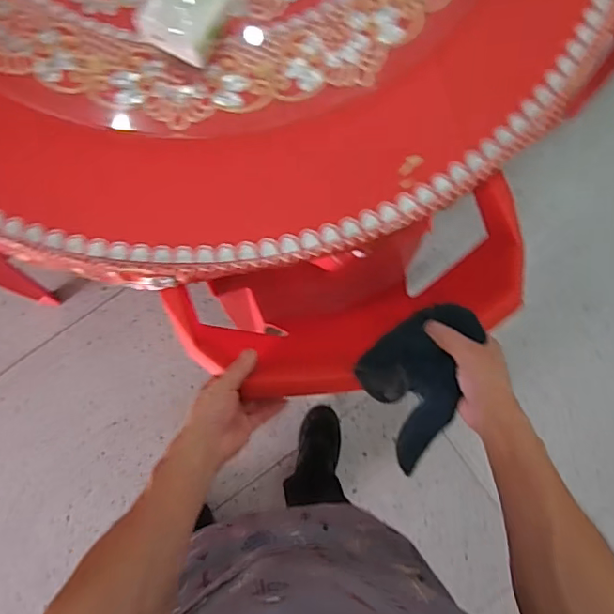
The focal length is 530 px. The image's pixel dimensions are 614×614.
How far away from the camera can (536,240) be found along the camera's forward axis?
1430 millimetres

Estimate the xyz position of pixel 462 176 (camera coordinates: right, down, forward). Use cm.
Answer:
(21.5, -18.1, 73.9)

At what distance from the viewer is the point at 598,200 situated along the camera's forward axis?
4.576ft

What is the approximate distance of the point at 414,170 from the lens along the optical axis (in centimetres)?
73.3

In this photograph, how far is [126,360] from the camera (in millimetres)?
1407

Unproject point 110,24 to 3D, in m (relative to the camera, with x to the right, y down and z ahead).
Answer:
(-0.271, -0.388, 0.736)

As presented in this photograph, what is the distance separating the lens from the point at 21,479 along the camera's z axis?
138.0 cm

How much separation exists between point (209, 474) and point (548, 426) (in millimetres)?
1197

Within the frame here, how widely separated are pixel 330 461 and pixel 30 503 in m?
0.778

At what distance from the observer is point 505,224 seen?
745 millimetres

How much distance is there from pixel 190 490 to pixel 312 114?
50.3cm

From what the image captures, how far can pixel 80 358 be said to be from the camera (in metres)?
1.409

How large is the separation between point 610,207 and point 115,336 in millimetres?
1340

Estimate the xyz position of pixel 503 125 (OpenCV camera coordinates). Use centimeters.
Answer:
(27.5, -25.4, 74.6)

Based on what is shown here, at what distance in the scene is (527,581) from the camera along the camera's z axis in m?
0.460

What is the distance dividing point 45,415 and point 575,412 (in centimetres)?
141.1

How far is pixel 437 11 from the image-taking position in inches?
29.89

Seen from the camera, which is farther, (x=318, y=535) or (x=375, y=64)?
(x=375, y=64)

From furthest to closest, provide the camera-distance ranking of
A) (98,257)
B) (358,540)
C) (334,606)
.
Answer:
(98,257) > (358,540) > (334,606)

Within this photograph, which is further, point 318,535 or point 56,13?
point 56,13

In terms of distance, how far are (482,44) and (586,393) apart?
1045 mm

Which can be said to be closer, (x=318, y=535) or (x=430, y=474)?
(x=318, y=535)

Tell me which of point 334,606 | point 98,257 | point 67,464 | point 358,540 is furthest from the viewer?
point 67,464
